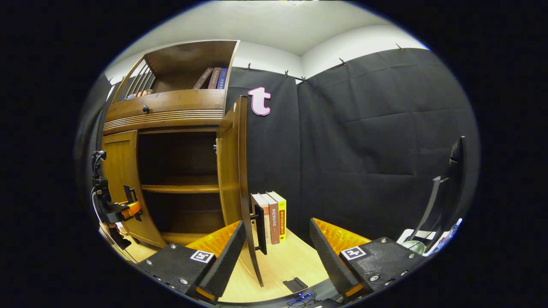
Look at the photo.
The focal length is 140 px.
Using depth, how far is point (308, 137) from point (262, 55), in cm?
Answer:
189.6 centimetres
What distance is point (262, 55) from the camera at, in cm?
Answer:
168.9 centimetres
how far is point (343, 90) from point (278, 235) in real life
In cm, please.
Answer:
116.7 centimetres
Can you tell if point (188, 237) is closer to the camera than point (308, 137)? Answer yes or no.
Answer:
yes
